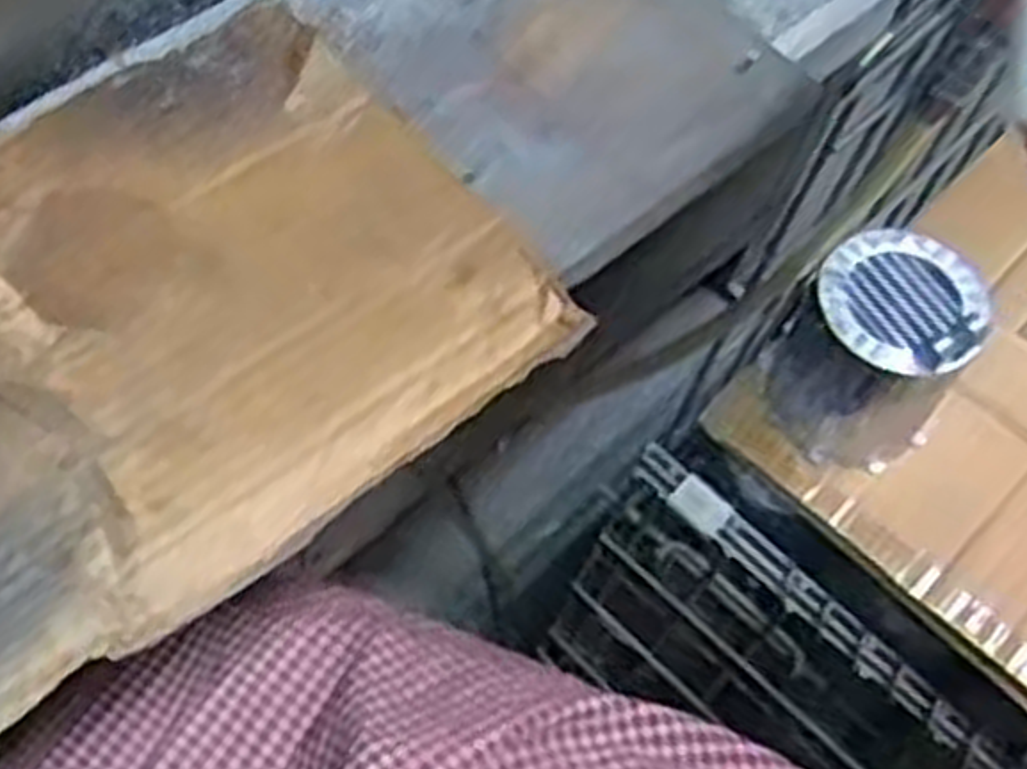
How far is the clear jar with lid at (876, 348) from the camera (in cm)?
76.6
